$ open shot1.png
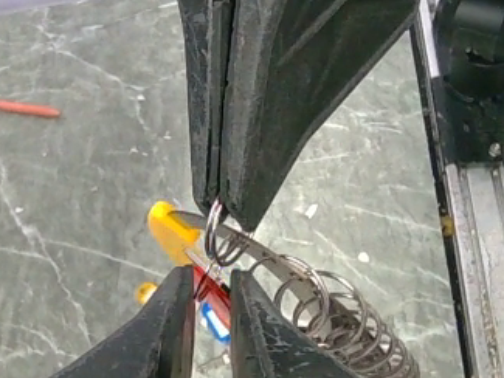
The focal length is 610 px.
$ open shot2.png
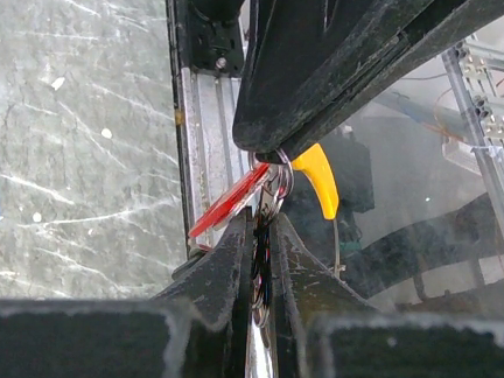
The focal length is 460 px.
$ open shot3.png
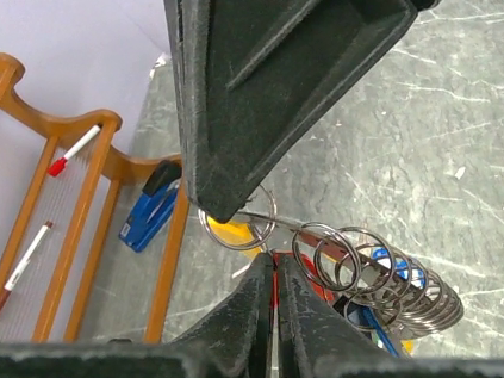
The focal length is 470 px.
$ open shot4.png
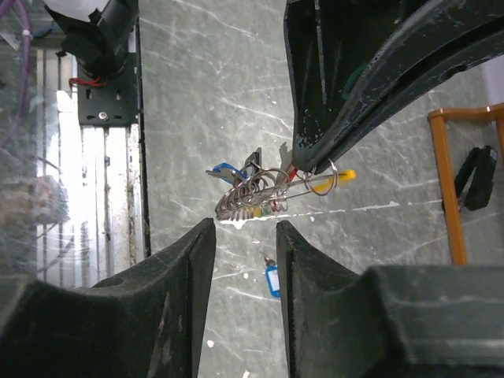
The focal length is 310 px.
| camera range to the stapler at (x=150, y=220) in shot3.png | 74.6 centimetres |
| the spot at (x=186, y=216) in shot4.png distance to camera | 45.9 centimetres |
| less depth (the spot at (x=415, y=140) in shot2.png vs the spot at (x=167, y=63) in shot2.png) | The spot at (x=167, y=63) in shot2.png |
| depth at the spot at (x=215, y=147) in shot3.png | 12.6 centimetres |
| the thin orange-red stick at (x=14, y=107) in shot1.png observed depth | 75.9 centimetres |
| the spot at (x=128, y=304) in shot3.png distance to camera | 71.5 centimetres |
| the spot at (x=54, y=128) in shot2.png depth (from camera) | 44.7 centimetres |
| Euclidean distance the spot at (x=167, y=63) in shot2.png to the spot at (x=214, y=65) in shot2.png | 5.4 centimetres |
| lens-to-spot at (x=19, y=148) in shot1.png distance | 72.8 centimetres |
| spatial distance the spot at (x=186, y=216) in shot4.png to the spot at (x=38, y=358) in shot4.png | 43.2 centimetres |
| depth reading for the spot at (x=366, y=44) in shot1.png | 16.0 centimetres |
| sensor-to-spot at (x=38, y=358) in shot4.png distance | 3.5 centimetres |
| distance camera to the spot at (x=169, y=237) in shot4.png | 44.9 centimetres |
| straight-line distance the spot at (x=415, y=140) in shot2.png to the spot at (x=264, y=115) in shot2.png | 60.8 centimetres |
